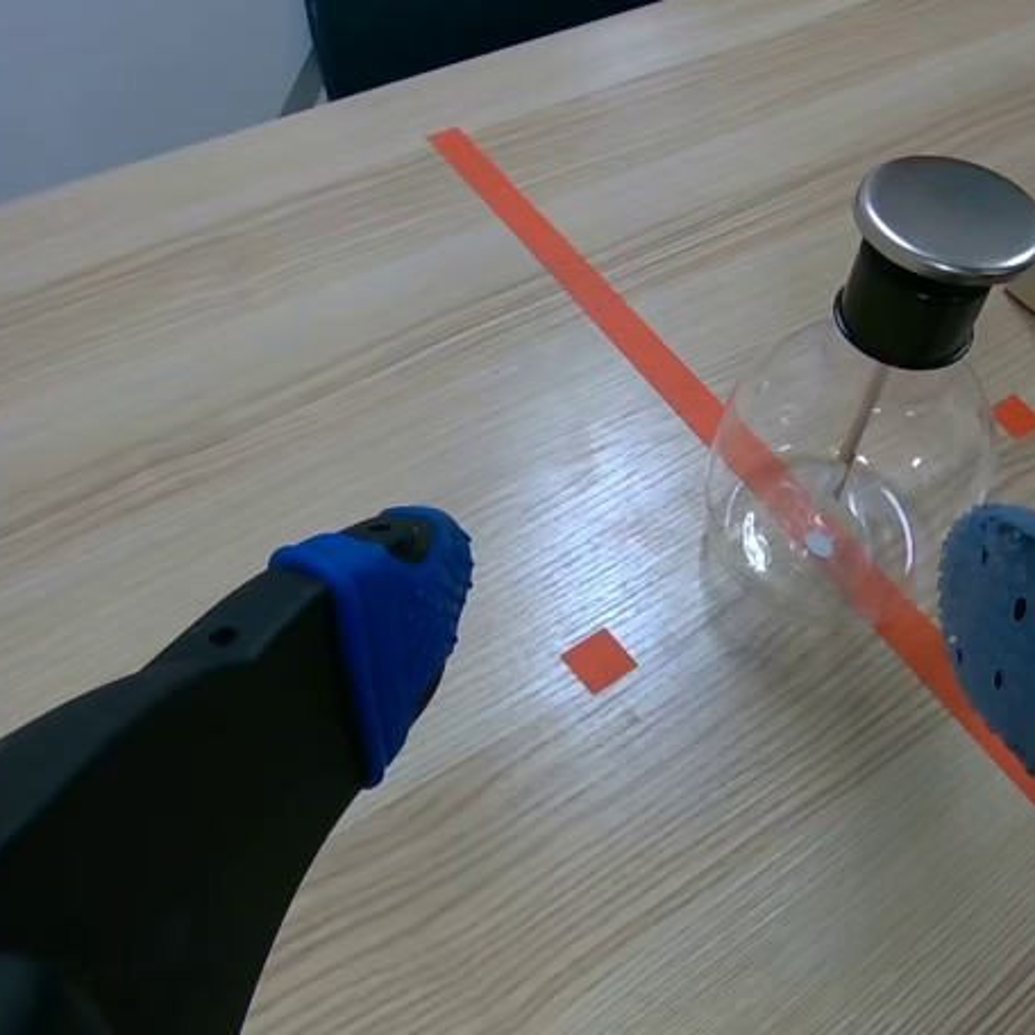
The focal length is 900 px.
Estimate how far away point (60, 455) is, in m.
0.366
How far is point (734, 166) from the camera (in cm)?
49.2
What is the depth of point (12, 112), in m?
0.935
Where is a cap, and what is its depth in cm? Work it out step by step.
Pixel: (952, 230)
Opposite edges: (853, 344), (989, 170)
Span in pixels = √((989 - 853)² + (344 - 170)²) = 221 px
Actual span ≈ 5.6 cm
Depth = focal length · actual span / span in pixels = 900 · 5.6 / 221 = 22.8 cm
